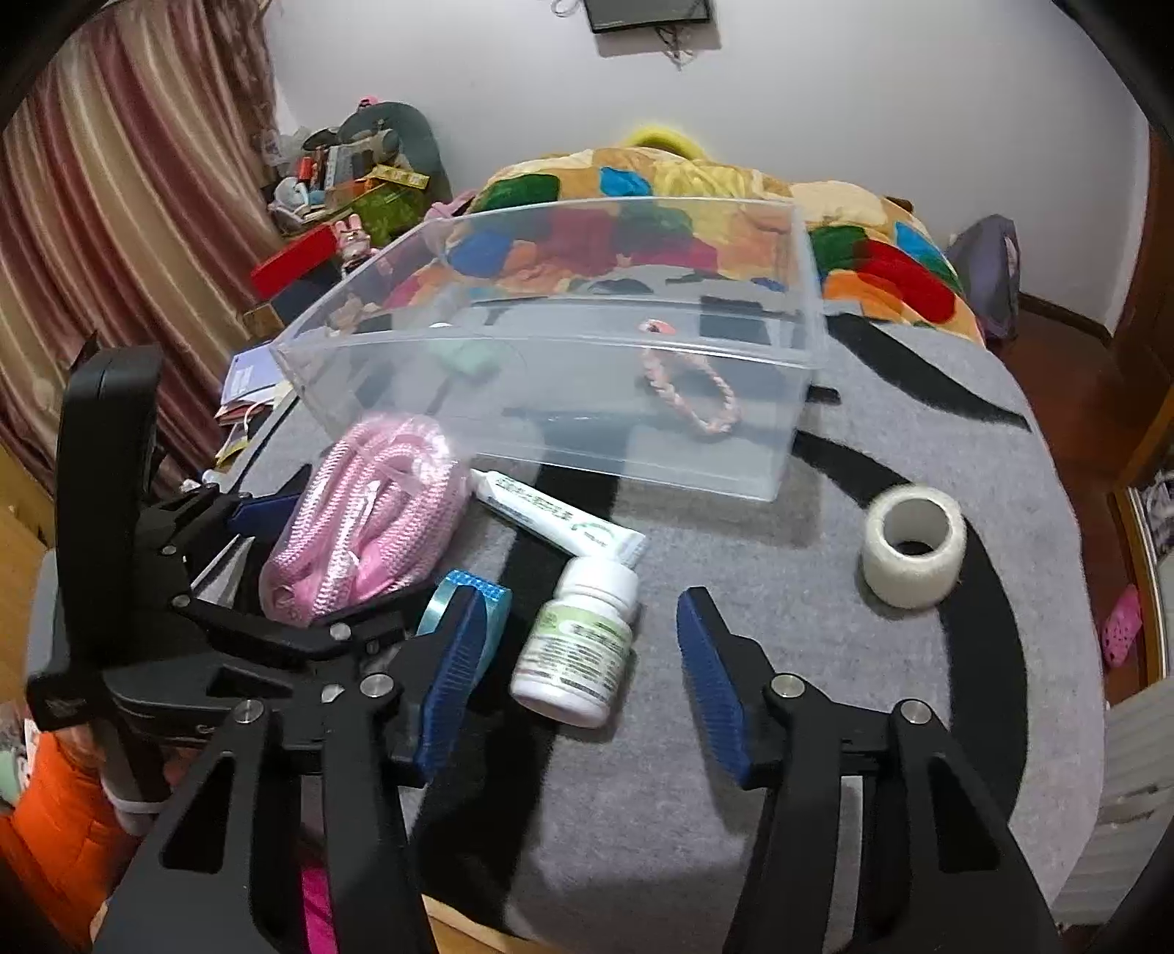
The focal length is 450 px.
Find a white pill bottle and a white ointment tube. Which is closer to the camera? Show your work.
White pill bottle: at (569, 674), depth ~ 11.4 cm
White ointment tube: at (580, 534), depth ~ 16.3 cm
Depths: 11.4 < 16.3
Closer: white pill bottle
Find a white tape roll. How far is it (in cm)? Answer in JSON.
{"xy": [907, 514], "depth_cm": 12.8}
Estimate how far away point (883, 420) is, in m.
0.179
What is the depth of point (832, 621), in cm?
13.2
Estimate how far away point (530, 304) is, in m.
0.303
